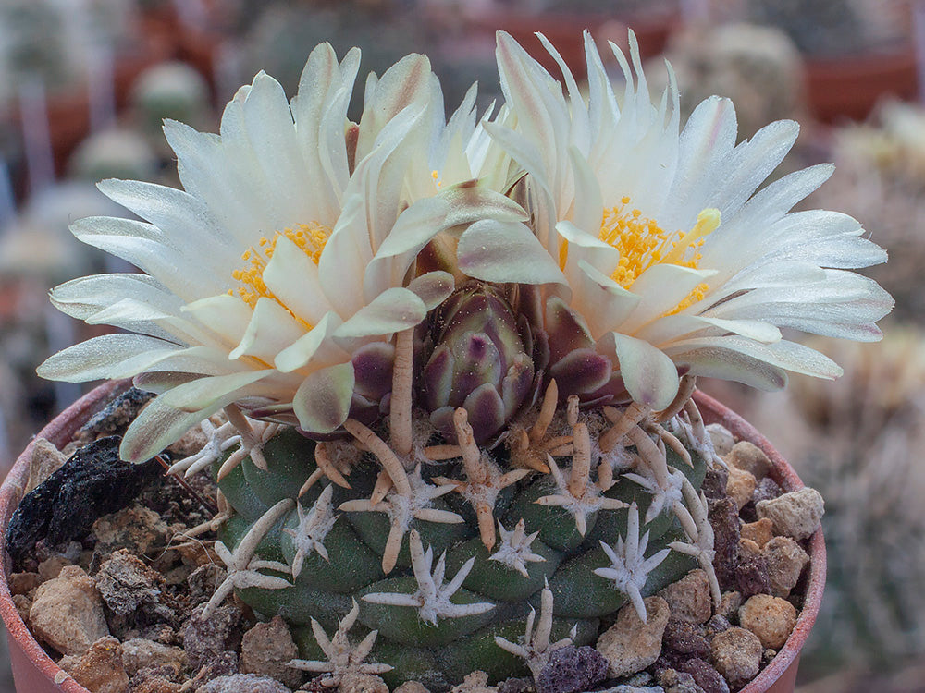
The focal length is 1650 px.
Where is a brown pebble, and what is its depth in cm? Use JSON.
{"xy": [68, 612], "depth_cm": 11.8}
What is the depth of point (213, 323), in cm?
10.9
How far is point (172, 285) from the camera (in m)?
0.114
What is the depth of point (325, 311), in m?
0.110
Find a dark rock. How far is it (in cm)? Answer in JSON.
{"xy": [77, 497], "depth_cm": 12.4}
